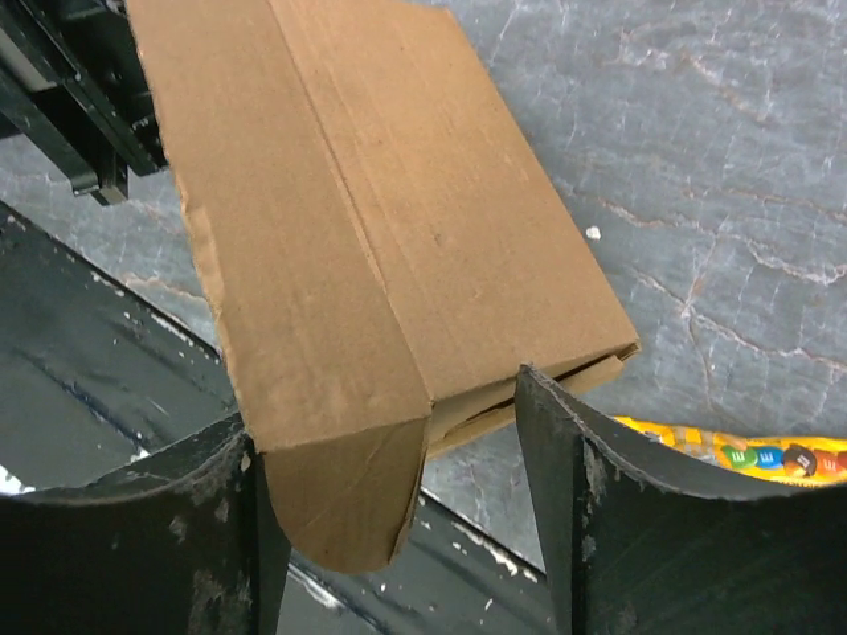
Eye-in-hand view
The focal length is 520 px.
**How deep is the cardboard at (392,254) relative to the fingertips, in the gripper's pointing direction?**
approximately 0.029 metres

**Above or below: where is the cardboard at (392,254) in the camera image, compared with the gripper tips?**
above

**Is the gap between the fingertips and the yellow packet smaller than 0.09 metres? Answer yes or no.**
no

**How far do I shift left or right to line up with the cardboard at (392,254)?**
0.006 metres left

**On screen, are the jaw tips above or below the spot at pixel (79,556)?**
above

